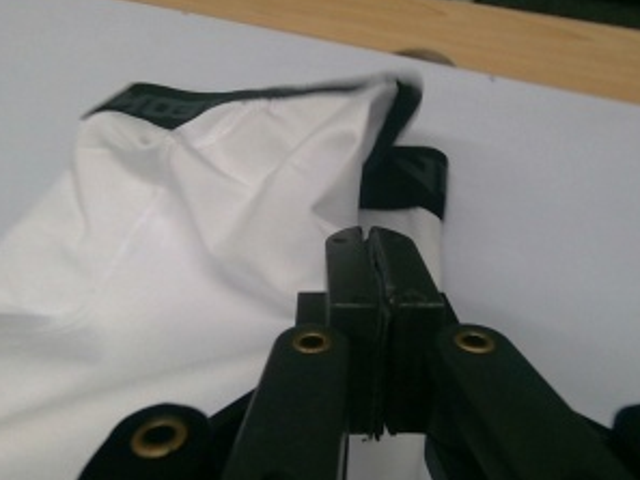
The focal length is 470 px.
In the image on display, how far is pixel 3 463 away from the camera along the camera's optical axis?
14.5 cm

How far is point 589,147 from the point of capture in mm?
216

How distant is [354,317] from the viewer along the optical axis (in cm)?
7.8

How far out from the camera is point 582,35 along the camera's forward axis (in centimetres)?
29.2

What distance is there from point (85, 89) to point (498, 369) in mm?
283

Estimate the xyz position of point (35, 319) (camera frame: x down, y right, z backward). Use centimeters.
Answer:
(3.1, -11.2, -18.5)

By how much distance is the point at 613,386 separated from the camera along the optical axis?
157 mm

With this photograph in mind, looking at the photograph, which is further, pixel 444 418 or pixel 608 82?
pixel 608 82

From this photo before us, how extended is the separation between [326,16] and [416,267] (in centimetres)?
28.8

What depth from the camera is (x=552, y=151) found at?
0.217 m

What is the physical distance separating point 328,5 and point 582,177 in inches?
8.61

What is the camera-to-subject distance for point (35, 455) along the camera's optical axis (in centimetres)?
14.7

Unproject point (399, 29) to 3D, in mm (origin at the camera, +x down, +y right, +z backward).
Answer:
(-142, 54, -311)

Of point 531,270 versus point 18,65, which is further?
point 18,65

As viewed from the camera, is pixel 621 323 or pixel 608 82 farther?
pixel 608 82

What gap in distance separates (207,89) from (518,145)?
167 millimetres

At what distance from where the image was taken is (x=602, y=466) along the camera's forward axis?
0.159 feet
